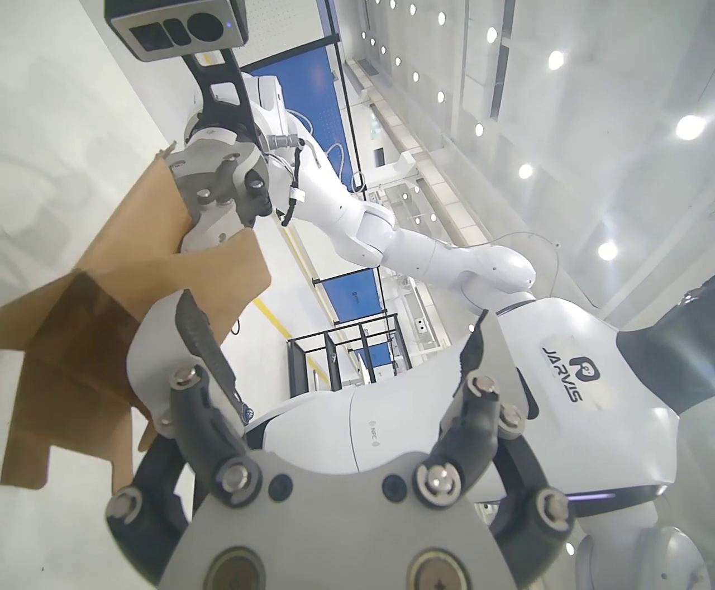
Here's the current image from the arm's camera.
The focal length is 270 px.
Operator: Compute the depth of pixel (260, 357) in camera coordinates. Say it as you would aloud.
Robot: One hundred ninety-eight centimetres
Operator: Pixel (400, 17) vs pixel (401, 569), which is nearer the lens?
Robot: Pixel (401, 569)
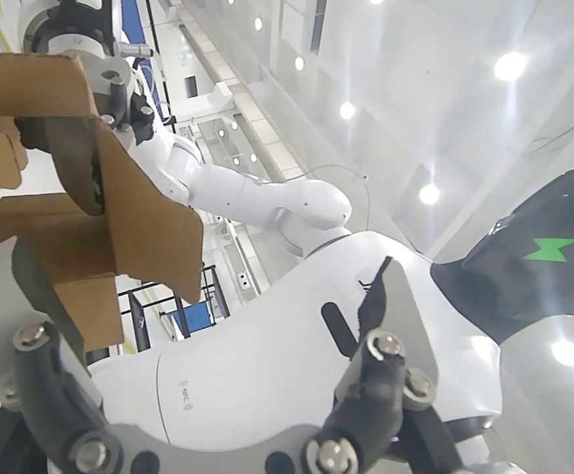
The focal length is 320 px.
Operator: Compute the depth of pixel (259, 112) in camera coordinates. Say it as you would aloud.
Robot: Six hundred thirteen centimetres
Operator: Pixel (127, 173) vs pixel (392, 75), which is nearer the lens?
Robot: Pixel (127, 173)
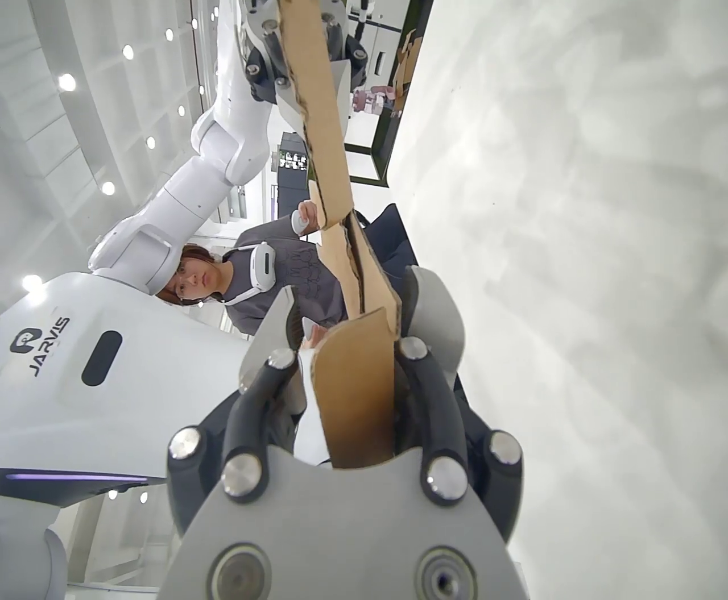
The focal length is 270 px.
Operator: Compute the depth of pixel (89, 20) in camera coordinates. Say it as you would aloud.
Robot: Three hundred twenty-nine centimetres
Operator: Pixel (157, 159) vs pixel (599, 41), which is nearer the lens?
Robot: Pixel (599, 41)
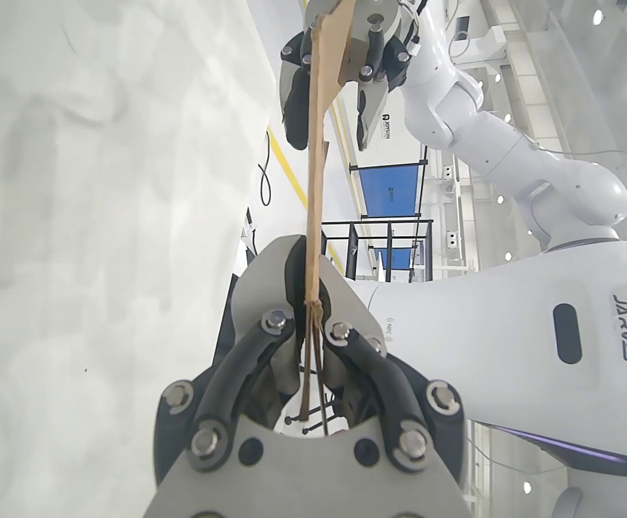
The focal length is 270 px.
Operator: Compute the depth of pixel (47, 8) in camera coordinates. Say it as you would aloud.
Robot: Seventeen centimetres
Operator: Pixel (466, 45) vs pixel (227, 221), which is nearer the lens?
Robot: Pixel (227, 221)
